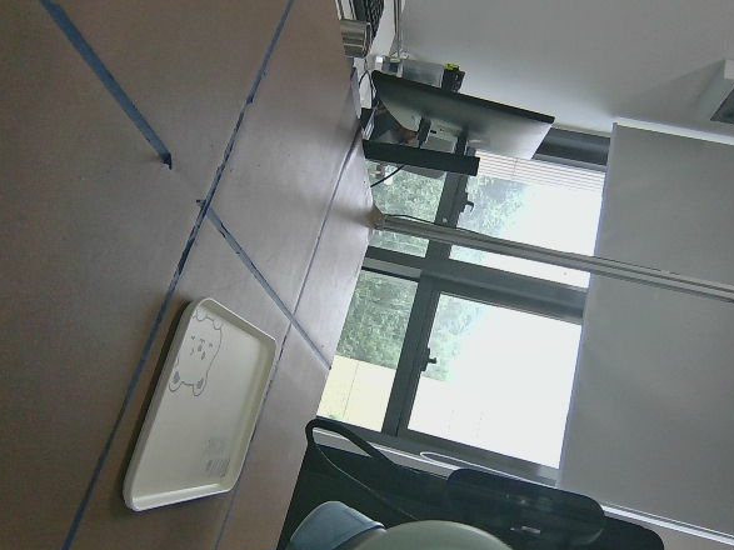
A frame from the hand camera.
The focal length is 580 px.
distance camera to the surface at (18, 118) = 13.8 inches.
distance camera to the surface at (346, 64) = 38.0 inches.
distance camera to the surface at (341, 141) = 40.6 inches.
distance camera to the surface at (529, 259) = 54.7 inches.
